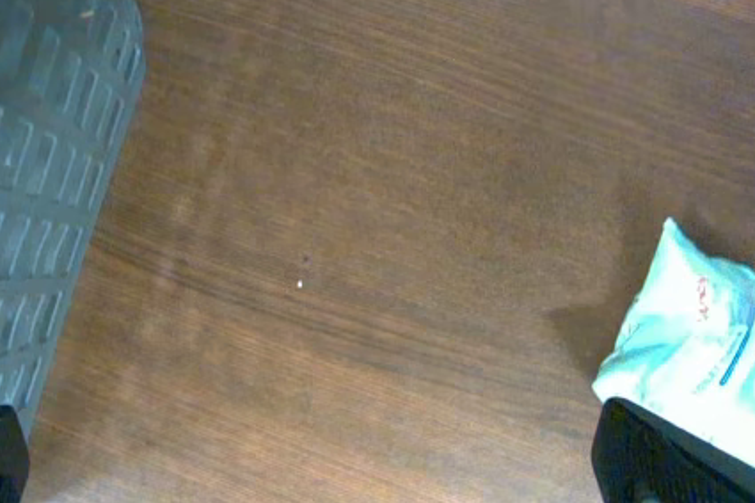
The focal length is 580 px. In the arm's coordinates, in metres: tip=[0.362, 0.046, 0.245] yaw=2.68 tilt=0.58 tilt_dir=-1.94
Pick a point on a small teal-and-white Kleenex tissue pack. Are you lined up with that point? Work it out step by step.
Small teal-and-white Kleenex tissue pack: at (681, 368)
Going straight down, the gripper lands at: (336, 338)
Offset right in the picture ≈ 0.183 m
Offset up in the picture ≈ -0.011 m
Picture right, in the arm's axes = (cos(yaw), sin(yaw)) = (cos(2.68), sin(2.68)) = (-0.895, 0.445)
Picture up, in the arm's axes = (-sin(yaw), cos(yaw)) = (-0.445, -0.895)
Move = offset right × picture right + offset up × picture up = 0.183 × (-0.895, 0.445) + (-0.011) × (-0.445, -0.895) = (-0.159, 0.091) m
Goal = tip + move = (0.362, 0.046) + (-0.159, 0.091) = (0.203, 0.137) m
Distance to move = √((-0.159)² + 0.091²) = 0.183 m
Lined up (within 0.02 m)? 0.183 ≥ 0.02, so no
